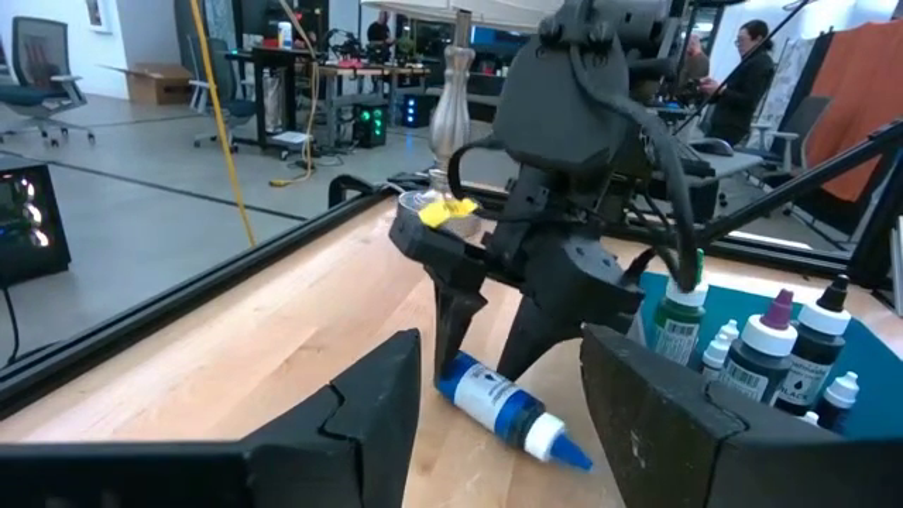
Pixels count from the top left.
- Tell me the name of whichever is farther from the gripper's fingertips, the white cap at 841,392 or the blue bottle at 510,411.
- The white cap
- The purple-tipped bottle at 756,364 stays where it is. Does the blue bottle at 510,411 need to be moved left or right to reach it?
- Right
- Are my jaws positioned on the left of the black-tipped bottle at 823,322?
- Yes
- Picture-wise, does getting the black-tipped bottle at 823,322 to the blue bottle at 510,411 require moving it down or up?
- Down
